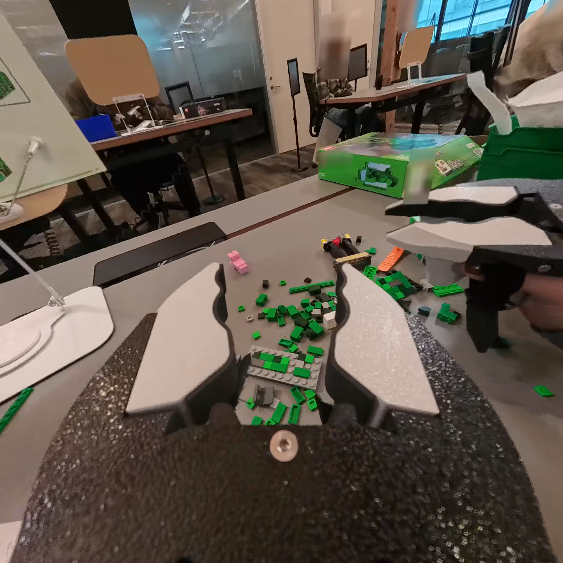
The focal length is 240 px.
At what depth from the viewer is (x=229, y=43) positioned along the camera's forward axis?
9.803ft

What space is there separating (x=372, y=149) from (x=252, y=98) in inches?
148.12

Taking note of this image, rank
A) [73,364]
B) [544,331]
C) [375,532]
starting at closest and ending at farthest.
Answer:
[375,532] → [544,331] → [73,364]

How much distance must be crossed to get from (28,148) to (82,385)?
10.72 inches

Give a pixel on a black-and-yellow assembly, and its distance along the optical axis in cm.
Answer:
[345,248], 38.0 cm

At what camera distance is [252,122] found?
141.68 inches

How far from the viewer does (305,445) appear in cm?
5.0

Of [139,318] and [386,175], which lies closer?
[139,318]

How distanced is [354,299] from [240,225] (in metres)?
0.460

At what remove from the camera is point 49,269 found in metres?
0.489

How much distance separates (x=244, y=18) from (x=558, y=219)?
14.173 ft

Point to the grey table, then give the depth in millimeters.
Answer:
(170, 274), 413 millimeters

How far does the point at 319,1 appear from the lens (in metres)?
3.119

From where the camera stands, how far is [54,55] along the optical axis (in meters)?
2.380

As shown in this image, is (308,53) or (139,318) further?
(308,53)

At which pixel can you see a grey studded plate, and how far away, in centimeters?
[285, 376], 23.3 centimeters

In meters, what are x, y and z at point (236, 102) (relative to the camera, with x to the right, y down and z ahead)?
(-0.644, -2.542, 3.359)

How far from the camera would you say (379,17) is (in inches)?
143.53

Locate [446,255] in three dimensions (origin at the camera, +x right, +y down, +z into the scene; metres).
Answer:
(0.117, -0.019, 0.167)

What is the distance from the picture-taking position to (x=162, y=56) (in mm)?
2753

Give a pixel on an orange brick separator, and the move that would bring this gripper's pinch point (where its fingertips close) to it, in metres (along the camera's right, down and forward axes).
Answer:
[391, 259], offset (0.162, -0.023, 0.203)

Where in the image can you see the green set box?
(396, 163)
